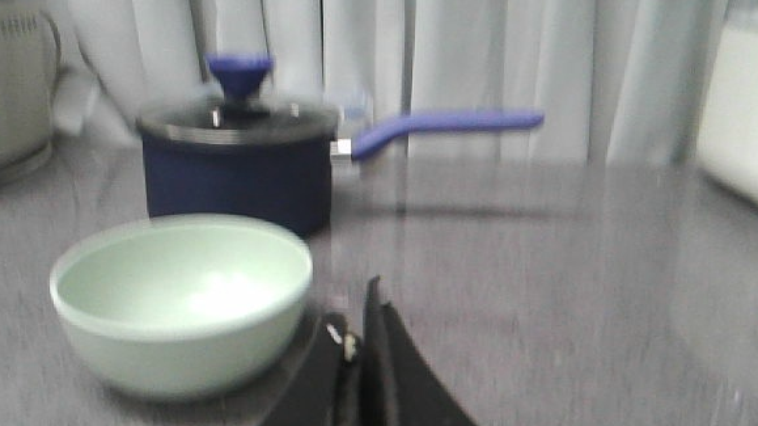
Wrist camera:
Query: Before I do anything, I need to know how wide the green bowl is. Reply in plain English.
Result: The green bowl has a width of 4.6 inches.
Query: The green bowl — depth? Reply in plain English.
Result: The picture puts the green bowl at a depth of 15.7 inches.
